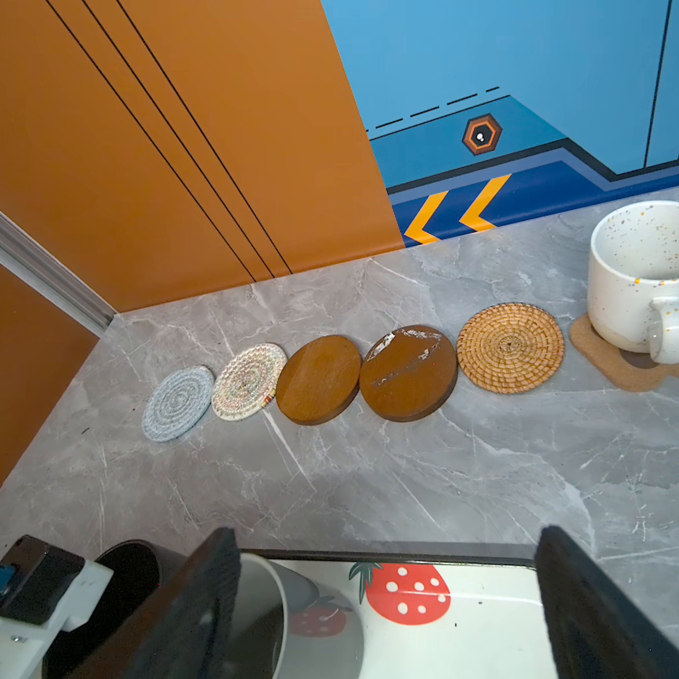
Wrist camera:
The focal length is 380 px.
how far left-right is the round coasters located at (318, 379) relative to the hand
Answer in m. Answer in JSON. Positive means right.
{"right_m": -0.081}
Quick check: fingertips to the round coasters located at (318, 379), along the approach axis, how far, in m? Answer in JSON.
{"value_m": 0.309}
